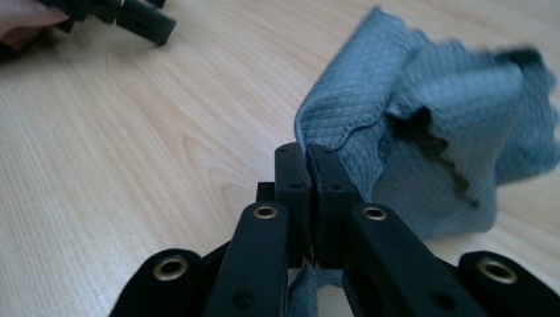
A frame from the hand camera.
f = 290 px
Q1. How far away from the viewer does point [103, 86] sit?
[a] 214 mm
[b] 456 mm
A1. [a] 214 mm

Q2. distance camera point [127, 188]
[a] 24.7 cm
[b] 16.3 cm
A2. [b] 16.3 cm

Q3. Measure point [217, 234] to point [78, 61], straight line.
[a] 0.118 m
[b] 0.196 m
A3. [b] 0.196 m

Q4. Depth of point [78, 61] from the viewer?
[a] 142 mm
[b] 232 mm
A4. [b] 232 mm

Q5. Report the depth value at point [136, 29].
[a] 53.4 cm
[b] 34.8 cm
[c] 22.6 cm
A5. [c] 22.6 cm

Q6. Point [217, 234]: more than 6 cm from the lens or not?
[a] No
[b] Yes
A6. [b] Yes

